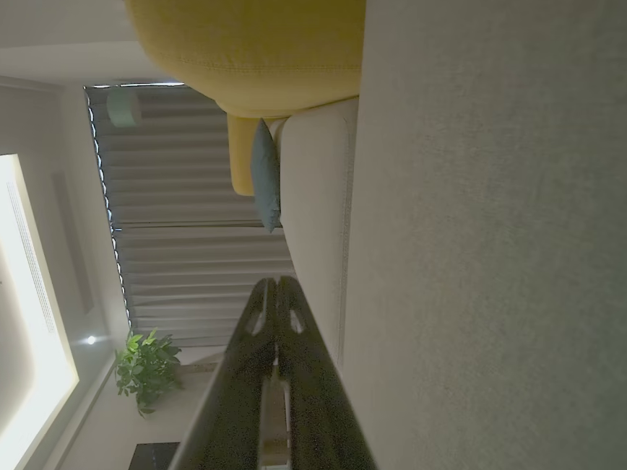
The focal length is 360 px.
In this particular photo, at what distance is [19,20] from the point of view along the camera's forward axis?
149.5 centimetres

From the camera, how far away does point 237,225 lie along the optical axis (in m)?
3.974

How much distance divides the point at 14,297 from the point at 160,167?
1.820m

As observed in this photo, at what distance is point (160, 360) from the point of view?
338.3 cm

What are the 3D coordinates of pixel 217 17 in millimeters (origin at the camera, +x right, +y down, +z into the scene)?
(-126, -286, 472)

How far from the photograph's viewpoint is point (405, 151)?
0.266 meters

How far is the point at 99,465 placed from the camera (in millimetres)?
2681

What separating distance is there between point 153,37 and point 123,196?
12.080 feet

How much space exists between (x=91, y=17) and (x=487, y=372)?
2.038m

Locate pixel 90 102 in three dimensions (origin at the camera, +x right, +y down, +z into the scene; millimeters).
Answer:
(-2199, -1316, 3358)

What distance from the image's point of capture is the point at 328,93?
63.1 cm

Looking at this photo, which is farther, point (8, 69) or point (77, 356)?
point (77, 356)

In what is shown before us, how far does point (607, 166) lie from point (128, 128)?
4.053 meters

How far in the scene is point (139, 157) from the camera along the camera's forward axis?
359.8cm

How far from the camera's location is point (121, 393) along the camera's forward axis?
344.8cm

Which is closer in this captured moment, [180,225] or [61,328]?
[61,328]

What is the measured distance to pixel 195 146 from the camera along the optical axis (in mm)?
3669

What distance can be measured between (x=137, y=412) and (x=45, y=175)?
2.447m

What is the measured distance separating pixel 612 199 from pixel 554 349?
61 millimetres

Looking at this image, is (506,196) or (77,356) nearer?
(506,196)

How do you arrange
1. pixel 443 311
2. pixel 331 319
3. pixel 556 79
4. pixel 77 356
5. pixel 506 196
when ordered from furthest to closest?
pixel 77 356, pixel 331 319, pixel 443 311, pixel 506 196, pixel 556 79

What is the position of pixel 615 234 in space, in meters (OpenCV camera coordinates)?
(0.099, 0.000, 0.126)

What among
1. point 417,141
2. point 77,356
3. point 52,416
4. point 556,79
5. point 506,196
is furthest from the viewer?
point 77,356
